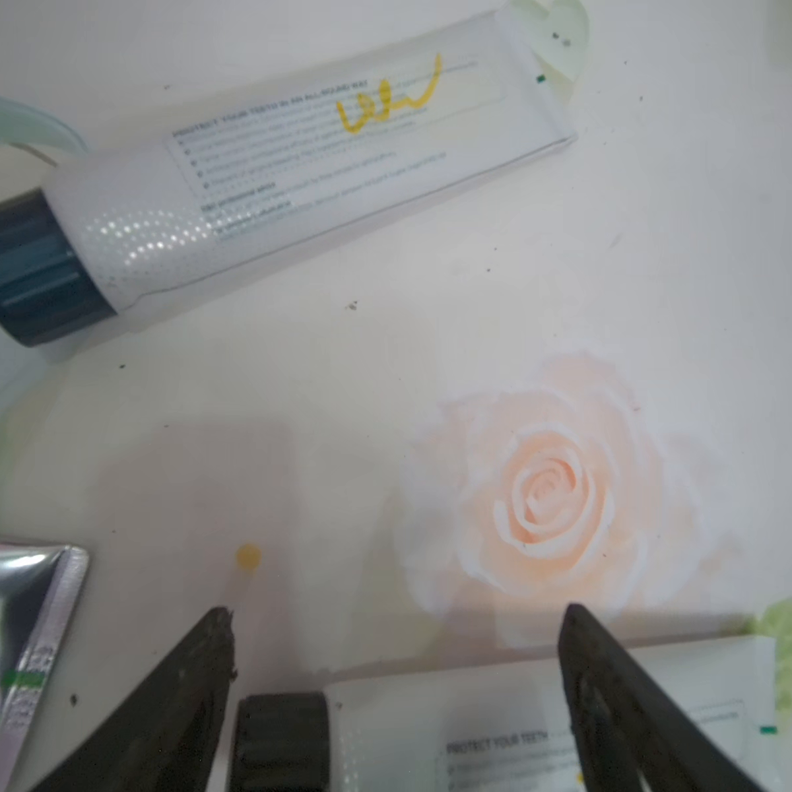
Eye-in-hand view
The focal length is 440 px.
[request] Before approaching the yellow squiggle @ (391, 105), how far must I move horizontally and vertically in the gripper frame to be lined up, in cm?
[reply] left 0.4 centimetres and up 9.7 centimetres
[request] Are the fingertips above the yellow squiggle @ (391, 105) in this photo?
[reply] no
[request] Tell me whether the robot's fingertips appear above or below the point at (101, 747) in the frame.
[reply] above
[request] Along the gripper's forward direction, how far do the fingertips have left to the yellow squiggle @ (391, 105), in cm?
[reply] 7.7 centimetres
